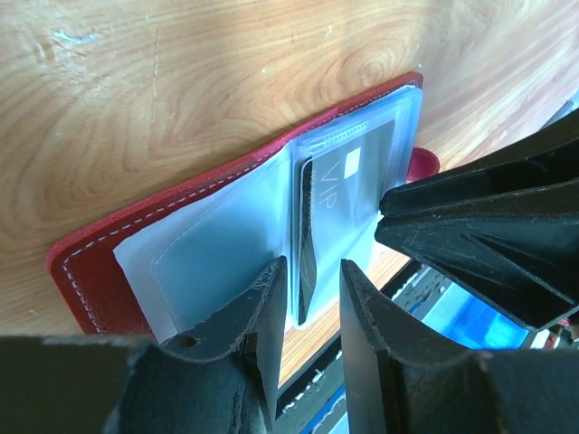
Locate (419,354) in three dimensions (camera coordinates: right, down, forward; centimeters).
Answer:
(2.2, 2.4, 6.5)

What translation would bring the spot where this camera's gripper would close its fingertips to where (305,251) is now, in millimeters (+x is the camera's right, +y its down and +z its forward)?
(-2, -5, 12)

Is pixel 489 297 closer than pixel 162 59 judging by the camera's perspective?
No

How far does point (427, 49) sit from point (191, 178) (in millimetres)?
126

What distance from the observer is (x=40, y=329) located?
0.10 m

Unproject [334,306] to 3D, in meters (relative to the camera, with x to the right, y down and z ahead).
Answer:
(0.027, 0.053, 0.229)

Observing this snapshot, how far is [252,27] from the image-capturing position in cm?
10.1

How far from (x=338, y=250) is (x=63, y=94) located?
12.9cm

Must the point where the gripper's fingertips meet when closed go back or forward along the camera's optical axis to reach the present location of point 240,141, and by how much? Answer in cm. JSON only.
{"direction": "back", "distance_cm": 3.3}

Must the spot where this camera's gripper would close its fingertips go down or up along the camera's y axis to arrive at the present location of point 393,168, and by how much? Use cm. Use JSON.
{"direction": "up", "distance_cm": 4.2}

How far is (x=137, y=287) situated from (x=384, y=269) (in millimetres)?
191

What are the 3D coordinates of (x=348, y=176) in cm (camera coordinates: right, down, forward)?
(2.4, -1.6, 15.9)

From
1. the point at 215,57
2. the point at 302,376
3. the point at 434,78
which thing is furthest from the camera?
the point at 302,376

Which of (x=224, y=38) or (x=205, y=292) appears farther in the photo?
(x=205, y=292)

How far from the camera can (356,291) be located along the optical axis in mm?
105

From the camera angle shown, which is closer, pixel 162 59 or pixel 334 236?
pixel 162 59

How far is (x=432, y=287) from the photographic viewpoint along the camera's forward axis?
39.9 cm

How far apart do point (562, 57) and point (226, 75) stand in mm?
428

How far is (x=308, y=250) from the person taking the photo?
0.16 meters

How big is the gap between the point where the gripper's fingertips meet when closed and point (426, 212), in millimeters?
51

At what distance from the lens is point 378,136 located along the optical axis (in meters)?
0.16

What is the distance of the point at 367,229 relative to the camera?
193 mm

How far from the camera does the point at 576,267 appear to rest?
14.2 cm

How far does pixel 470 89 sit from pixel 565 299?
5.68 inches

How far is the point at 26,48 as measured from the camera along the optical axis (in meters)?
0.07

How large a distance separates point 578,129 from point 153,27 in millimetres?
150

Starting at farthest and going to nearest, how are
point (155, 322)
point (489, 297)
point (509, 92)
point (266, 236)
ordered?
point (509, 92) → point (489, 297) → point (266, 236) → point (155, 322)
